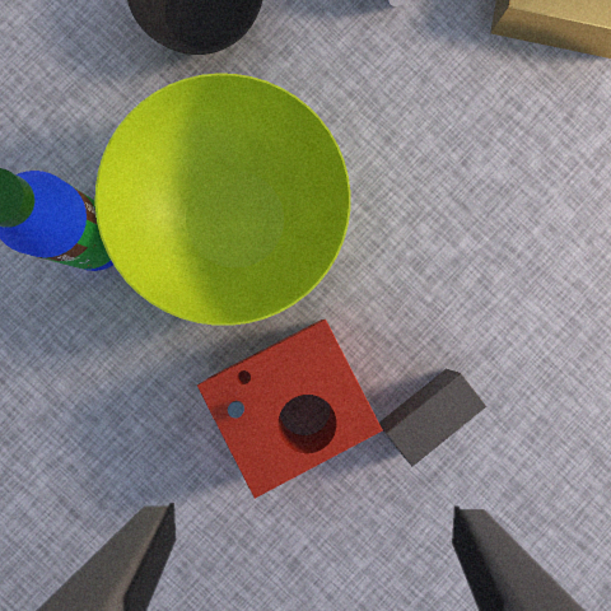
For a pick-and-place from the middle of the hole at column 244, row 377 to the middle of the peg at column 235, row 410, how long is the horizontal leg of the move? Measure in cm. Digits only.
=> 2.2
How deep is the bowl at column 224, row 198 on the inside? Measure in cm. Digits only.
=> 7.3
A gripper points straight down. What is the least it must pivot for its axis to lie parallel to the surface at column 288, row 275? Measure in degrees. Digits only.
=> 43
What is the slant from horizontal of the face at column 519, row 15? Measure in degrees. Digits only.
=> 88
